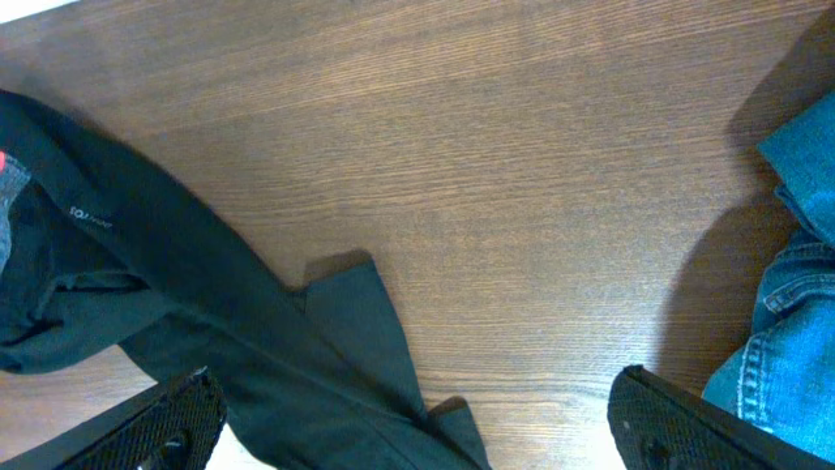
Input: Left or right of the gripper: the denim at pixel (773, 384)?
Output: right
Input: How far does the hand have to reach forward to get level with the denim at pixel (773, 384)?
Output: 12cm
